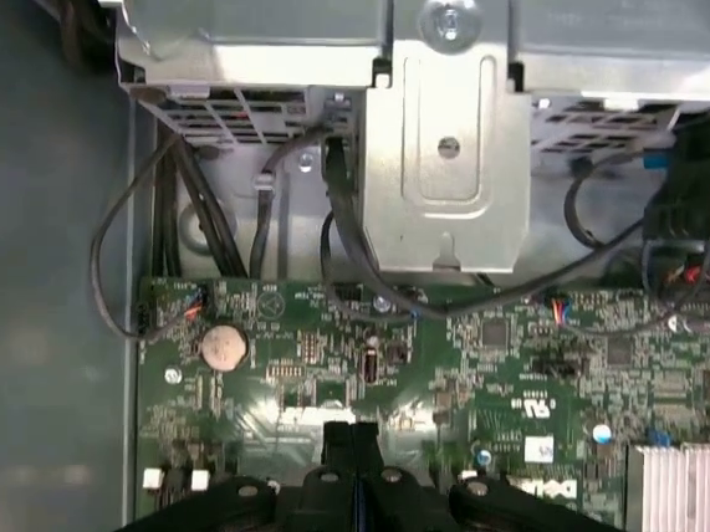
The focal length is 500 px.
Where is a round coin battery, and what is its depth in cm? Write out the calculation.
Position in the image: (223, 347)
Edges: (207, 363), (239, 331)
Apparent span = √((239 - 207)² + (363 - 331)²) = 45 px
Real span ≈ 2.0 cm
Distance = focal length · real span / apparent span = 500 · 2.0 / 45 = 22.2 cm
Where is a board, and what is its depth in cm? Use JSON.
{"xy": [282, 428], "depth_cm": 22.4}
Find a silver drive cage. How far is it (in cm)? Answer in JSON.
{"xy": [445, 134], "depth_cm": 14.2}
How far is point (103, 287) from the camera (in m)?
0.19
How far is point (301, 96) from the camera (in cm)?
15.5
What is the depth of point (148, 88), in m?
0.15
